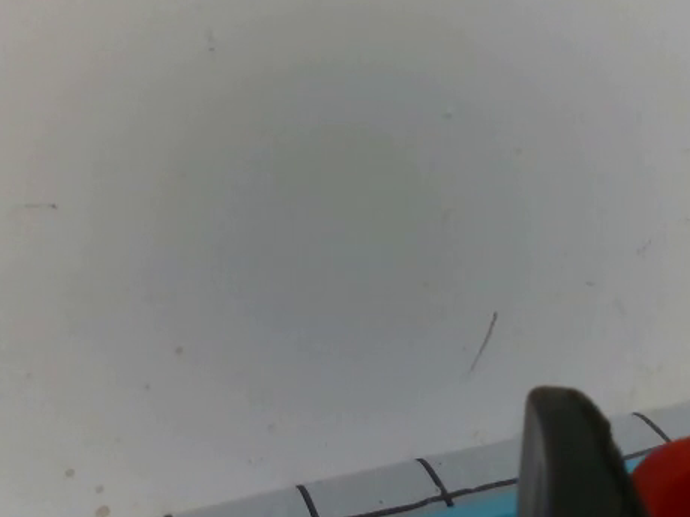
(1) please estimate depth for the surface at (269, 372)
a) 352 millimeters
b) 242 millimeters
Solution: a
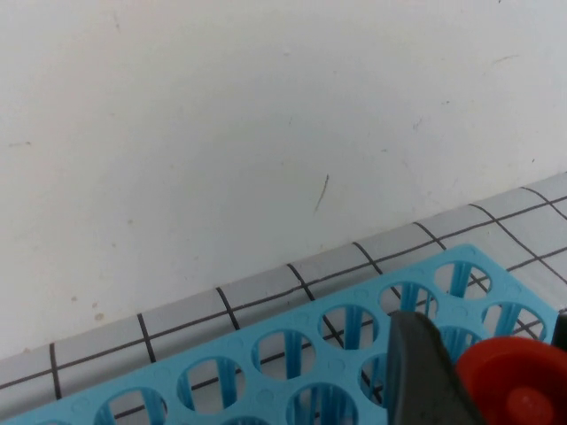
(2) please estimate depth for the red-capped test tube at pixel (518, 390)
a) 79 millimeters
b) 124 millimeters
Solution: b
